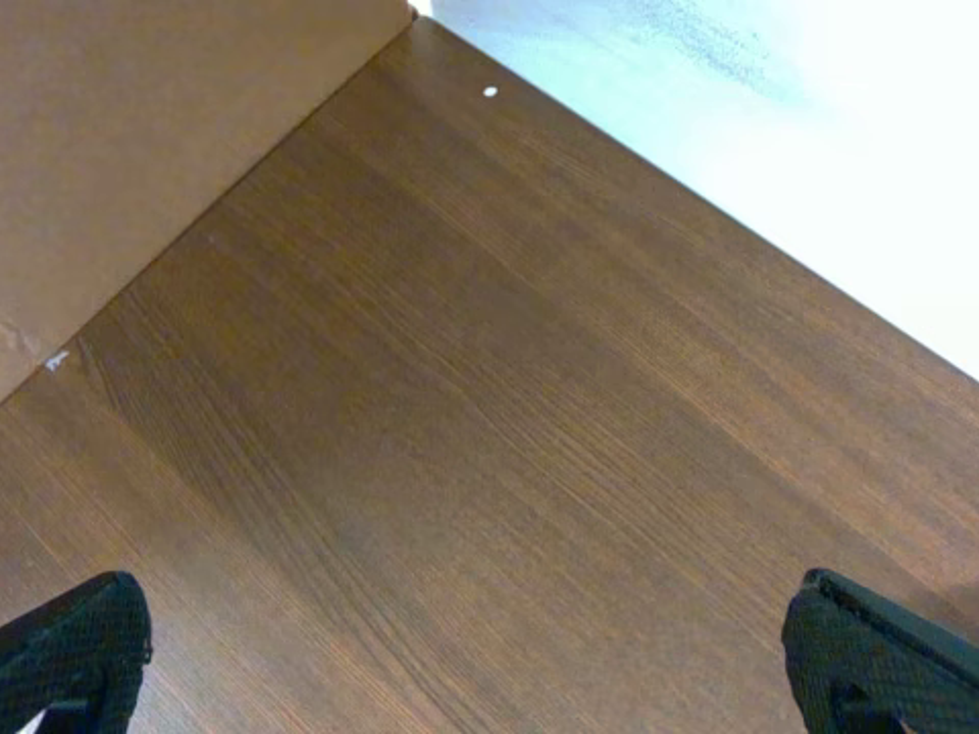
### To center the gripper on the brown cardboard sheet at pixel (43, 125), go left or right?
Left

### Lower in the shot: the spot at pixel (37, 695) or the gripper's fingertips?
The spot at pixel (37, 695)

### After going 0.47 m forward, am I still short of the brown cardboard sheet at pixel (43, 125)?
No

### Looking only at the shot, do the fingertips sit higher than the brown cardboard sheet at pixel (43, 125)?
No

